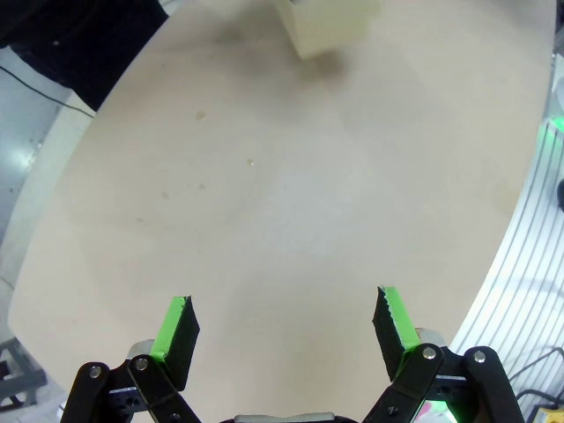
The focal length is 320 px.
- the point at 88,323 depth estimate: 39.0cm
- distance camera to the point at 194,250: 39.3cm
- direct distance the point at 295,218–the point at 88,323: 33.7cm
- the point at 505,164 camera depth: 38.2cm
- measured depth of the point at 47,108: 137.5cm
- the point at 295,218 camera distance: 39.0cm
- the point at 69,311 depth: 39.3cm
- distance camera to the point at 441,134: 39.1cm
